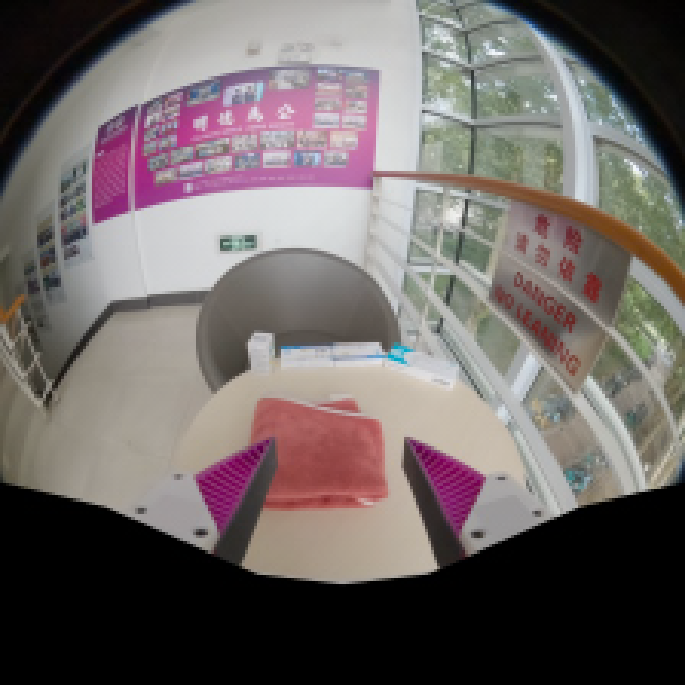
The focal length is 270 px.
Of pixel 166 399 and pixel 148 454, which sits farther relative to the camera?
pixel 166 399

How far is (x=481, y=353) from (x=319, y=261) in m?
0.752

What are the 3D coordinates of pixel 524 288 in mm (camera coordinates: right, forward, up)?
(442, 534, 128)

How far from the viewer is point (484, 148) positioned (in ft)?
5.543

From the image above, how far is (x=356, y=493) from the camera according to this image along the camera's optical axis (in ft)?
0.954

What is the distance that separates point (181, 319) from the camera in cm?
210.4

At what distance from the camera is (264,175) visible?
1.778 meters

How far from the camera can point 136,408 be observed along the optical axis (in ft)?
4.097

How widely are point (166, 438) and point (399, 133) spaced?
269.6cm

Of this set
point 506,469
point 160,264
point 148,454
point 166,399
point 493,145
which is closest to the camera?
point 506,469

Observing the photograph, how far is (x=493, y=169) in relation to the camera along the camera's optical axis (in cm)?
169.0

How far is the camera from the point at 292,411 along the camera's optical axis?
405 mm

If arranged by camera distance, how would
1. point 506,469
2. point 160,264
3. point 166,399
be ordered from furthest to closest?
point 160,264 > point 166,399 > point 506,469

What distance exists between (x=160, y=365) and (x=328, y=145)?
6.869ft

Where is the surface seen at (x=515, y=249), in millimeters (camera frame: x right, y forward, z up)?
(436, 544, 234)

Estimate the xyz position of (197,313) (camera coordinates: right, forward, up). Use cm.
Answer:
(-133.7, 219.3, 25.8)

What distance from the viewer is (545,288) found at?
1.504ft

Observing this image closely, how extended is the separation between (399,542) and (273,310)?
99.9cm

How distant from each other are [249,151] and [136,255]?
4.826 ft

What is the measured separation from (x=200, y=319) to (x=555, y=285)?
3.648ft

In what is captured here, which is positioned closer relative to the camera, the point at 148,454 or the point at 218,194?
the point at 148,454

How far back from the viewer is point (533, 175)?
1275 millimetres

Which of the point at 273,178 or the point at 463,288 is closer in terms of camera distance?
the point at 273,178
